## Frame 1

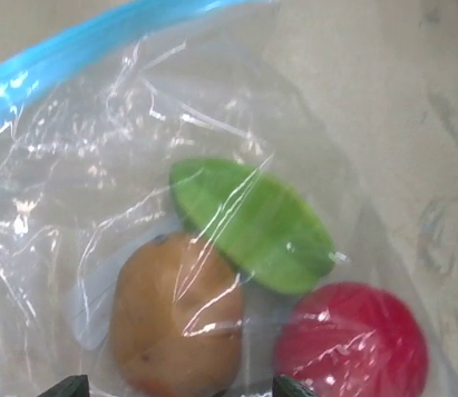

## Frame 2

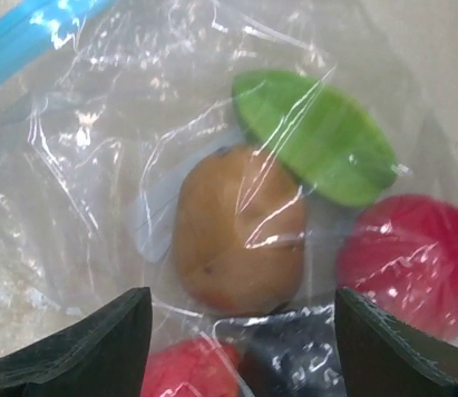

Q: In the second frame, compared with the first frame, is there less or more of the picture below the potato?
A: More.
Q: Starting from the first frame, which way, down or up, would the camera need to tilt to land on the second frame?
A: Down.
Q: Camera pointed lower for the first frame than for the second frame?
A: No.
